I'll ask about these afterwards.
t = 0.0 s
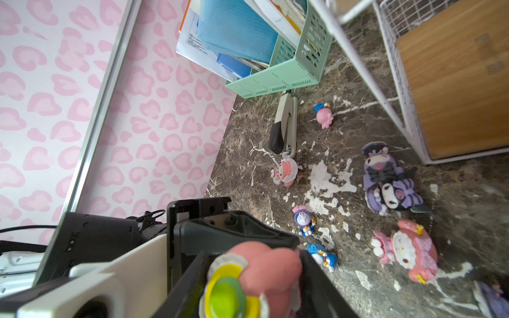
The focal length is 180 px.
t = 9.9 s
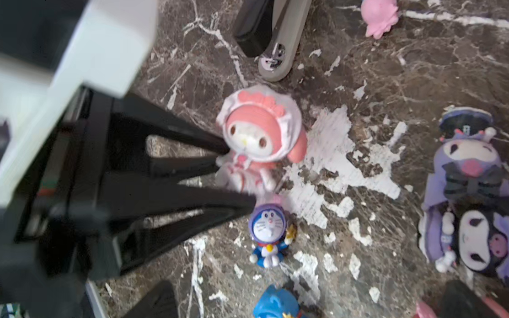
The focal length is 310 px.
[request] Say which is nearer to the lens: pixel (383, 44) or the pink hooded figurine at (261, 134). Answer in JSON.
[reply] {"value": "pink hooded figurine at (261, 134)"}
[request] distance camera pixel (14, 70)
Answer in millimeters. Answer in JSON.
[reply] {"value_mm": 102}
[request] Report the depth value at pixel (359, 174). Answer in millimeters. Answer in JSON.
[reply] {"value_mm": 232}
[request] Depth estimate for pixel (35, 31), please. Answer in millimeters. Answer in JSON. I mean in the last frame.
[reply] {"value_mm": 94}
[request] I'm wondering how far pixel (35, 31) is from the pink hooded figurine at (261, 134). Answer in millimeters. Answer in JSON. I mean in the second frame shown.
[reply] {"value_mm": 104}
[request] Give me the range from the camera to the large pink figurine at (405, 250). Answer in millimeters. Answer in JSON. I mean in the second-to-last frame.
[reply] {"value_mm": 197}
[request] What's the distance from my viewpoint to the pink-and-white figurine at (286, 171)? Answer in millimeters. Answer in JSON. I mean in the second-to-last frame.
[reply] {"value_mm": 365}
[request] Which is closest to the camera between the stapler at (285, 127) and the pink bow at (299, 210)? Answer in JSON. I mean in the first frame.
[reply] {"value": "pink bow"}
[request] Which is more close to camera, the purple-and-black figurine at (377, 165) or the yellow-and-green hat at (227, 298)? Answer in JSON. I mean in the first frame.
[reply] {"value": "yellow-and-green hat"}
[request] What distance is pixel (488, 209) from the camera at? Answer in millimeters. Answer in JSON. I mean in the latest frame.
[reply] {"value_mm": 158}
